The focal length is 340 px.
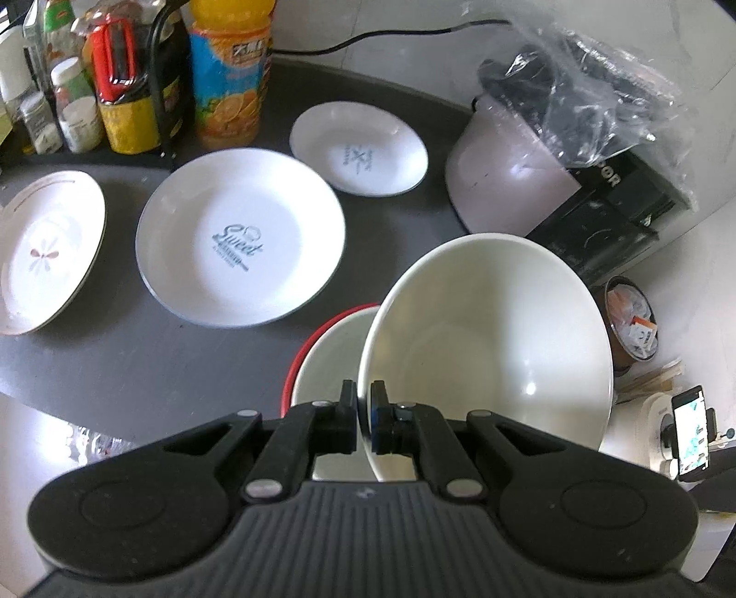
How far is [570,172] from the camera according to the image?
0.238 meters

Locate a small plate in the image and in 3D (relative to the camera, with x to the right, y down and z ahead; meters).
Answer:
(359,147), at (-0.006, -0.205, 0.408)

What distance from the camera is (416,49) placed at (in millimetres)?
374

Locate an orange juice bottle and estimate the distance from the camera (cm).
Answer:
[230,78], 26.1 cm

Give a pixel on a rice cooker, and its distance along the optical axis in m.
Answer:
(575, 184), 0.241 m

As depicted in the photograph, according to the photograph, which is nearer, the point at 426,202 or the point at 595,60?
the point at 595,60

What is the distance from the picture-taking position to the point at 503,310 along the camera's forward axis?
189 mm

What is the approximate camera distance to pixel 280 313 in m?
0.276

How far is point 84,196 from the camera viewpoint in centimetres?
26.7

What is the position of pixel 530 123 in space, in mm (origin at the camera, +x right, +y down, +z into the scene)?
(144, -158, 239)

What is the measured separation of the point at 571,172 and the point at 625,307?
627 mm

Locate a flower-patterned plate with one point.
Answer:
(46, 249)

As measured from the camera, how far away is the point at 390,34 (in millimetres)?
294

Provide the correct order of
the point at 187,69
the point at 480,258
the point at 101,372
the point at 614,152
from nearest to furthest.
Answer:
the point at 480,258, the point at 614,152, the point at 101,372, the point at 187,69

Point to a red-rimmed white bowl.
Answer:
[331,364]

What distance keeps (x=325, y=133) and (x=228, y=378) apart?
317 mm

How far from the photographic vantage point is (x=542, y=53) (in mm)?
189

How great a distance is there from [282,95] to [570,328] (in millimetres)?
468

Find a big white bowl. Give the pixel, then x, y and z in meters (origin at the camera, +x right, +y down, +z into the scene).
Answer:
(488, 350), at (0.078, 0.027, 0.202)

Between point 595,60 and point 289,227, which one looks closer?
point 595,60

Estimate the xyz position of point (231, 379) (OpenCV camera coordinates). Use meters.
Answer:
(-0.115, 0.063, 0.277)

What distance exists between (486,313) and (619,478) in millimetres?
147

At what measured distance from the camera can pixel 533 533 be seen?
0.145ft
